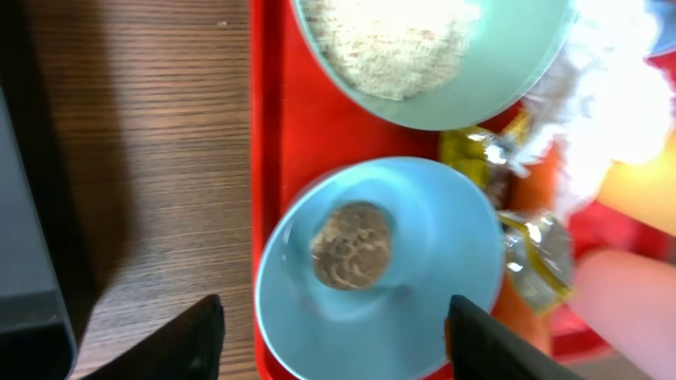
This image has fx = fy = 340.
**Question:** Which horizontal and vertical shift centers the end effector on the pale blue bowl seen at 362,334 (inches)?
**Answer:** right 1 inch, then down 3 inches

**Question:** Advance the TCP 6 inches along its approach direction: would it remain short of the pale blue bowl seen at 362,334? Reply YES or NO.
**Answer:** NO

